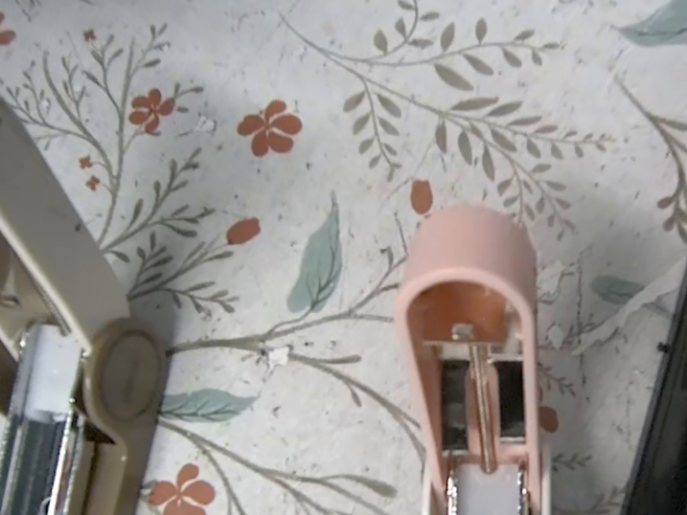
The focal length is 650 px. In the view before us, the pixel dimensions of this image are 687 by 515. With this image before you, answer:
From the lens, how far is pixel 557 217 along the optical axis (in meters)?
0.167

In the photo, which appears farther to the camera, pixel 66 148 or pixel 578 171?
pixel 66 148

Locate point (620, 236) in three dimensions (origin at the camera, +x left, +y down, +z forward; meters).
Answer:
(-0.072, -0.006, 0.160)

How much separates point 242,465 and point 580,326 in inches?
3.59

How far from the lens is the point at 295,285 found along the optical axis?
7.23 inches

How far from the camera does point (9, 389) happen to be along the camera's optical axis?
0.574 feet

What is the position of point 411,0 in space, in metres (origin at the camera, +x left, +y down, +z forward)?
(-0.022, -0.070, 0.203)

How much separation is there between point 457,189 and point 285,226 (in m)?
0.048

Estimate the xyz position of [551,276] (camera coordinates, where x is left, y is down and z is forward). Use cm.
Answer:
(-5.4, 0.4, 16.3)

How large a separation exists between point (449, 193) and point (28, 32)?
139 mm

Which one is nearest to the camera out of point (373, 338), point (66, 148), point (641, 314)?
point (641, 314)

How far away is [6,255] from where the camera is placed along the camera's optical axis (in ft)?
0.540

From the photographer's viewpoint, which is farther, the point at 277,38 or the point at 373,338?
the point at 277,38

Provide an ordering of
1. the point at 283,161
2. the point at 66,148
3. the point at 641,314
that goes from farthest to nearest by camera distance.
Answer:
the point at 66,148 > the point at 283,161 > the point at 641,314

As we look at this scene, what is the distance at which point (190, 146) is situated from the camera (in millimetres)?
208

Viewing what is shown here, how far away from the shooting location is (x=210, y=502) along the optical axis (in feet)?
0.560

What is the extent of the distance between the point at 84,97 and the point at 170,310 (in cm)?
7.0

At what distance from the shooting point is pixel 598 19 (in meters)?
0.183

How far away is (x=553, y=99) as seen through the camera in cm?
17.9

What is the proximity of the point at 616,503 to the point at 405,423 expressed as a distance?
0.056 meters

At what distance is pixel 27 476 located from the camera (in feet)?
0.550

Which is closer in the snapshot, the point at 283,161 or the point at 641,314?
the point at 641,314

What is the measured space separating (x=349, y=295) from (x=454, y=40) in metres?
0.076
